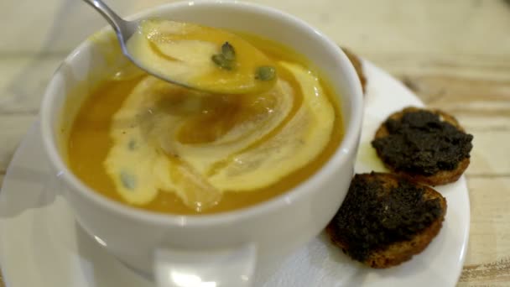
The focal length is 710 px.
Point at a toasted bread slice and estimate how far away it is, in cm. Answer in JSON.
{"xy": [387, 219], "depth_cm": 25.9}
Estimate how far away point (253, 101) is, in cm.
27.6
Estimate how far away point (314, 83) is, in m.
0.278
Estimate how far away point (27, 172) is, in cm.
27.5
